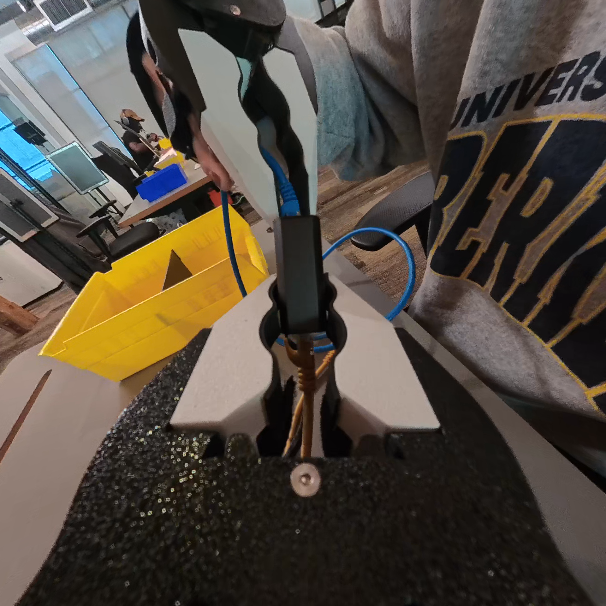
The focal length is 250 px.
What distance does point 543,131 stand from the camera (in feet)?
0.525

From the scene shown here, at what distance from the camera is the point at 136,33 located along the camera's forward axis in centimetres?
15.6

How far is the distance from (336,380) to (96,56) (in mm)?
7297

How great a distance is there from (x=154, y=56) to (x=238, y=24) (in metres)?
0.049

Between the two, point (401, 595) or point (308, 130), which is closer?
point (401, 595)

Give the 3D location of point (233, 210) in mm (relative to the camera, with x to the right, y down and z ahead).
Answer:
(-126, -167, 459)

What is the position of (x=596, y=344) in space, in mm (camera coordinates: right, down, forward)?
(191, 27, 165)

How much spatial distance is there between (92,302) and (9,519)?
28.3 centimetres

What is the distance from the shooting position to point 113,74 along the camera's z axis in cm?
472.3

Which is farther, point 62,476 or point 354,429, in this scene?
point 62,476

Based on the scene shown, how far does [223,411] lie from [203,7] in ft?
0.603

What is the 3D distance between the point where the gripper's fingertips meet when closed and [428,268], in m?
0.211

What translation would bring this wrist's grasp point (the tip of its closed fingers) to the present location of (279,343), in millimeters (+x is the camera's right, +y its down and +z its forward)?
(-30, 68, 168)

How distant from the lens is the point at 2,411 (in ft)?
1.497

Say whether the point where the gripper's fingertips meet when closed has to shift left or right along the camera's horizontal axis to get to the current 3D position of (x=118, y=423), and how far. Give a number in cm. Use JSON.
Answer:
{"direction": "left", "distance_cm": 4.6}

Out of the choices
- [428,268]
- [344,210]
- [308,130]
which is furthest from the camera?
[344,210]

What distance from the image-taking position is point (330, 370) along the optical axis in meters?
0.077

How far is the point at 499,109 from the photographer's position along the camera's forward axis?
0.179m

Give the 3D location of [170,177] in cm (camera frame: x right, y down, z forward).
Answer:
(-80.1, -75.8, 153.5)

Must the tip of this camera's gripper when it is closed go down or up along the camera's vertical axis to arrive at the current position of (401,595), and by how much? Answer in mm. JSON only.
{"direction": "down", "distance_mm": 60}

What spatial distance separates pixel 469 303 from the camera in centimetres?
26.4

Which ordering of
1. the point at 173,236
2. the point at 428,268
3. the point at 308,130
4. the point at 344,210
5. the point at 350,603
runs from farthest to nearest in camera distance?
1. the point at 344,210
2. the point at 173,236
3. the point at 428,268
4. the point at 308,130
5. the point at 350,603

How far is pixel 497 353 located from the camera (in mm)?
239

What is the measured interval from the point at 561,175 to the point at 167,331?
1.361 ft

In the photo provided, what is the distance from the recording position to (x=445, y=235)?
25.7 cm

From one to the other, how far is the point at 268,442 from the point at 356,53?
39.5 centimetres

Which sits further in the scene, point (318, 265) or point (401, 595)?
point (318, 265)
